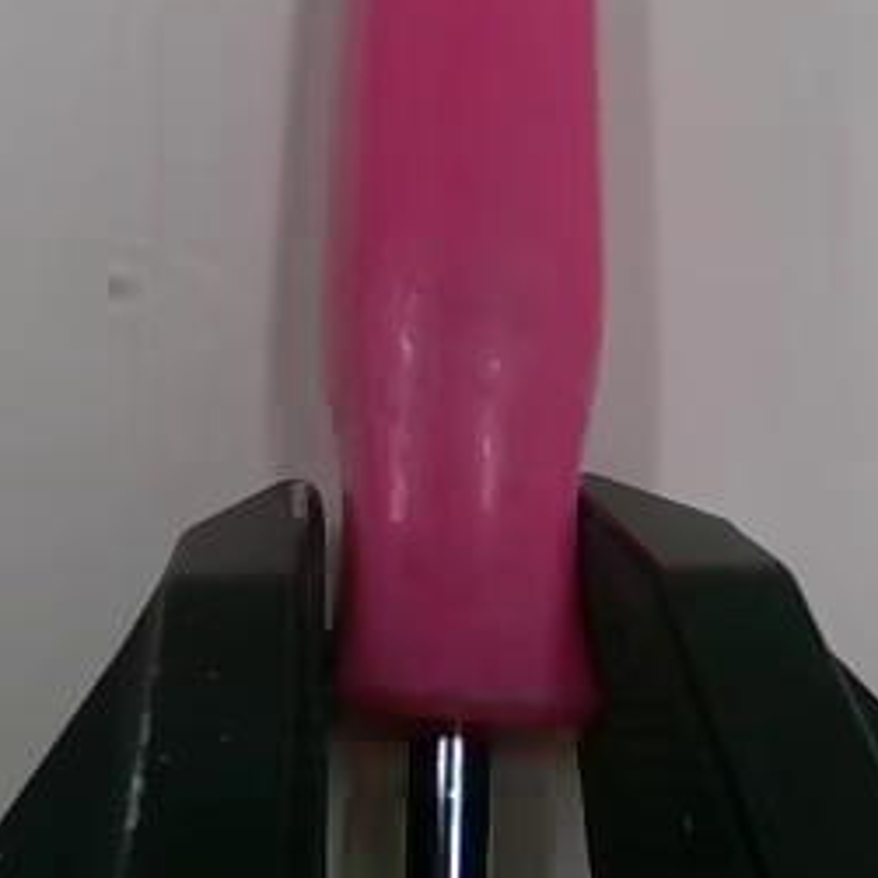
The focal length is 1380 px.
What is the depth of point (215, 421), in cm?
11.2
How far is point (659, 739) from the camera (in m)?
0.07
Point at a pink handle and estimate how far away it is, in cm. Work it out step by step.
Position in the image: (466, 274)
Opposite edges: (337, 215), (596, 215)
Apparent size = 596 − 337 = 259 px
Actual size ≈ 1.9 cm
Distance from the camera = focal length × actual size ÷ apparent size = 1380 × 1.9 ÷ 259 = 10.1 cm
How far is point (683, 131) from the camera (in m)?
0.13
